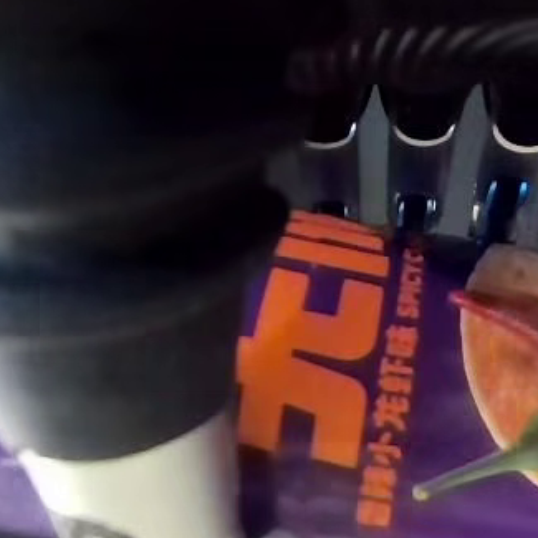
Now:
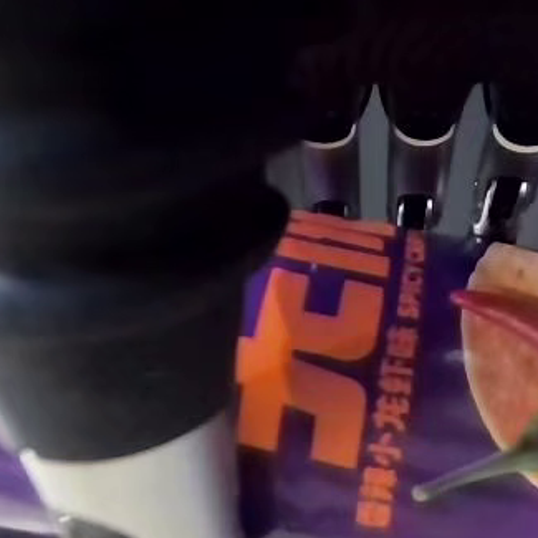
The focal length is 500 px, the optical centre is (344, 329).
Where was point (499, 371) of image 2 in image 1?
moved
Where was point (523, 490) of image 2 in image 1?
moved
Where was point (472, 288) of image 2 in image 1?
moved
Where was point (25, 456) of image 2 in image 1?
on the gripper
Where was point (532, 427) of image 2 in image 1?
moved
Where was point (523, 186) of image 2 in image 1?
on the gripper
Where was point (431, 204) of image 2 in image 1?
on the gripper
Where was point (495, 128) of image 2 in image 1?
on the gripper
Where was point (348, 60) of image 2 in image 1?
on the gripper
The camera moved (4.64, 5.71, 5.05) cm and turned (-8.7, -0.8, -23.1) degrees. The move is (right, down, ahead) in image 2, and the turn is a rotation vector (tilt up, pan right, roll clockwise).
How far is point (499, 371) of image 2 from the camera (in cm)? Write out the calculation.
Match in image 1: it moved, so can't triangulate
Depth by eye ≈ 9.2 cm
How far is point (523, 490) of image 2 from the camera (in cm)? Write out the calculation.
Match in image 1: it moved, so can't triangulate
Depth by eye ≈ 8.8 cm
